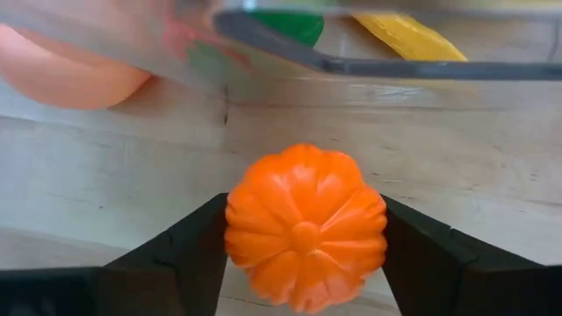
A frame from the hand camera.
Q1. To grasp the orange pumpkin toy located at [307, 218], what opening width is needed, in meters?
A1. Roughly 0.043m.

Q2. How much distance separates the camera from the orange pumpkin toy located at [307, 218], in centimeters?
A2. I'd say 8.0cm.

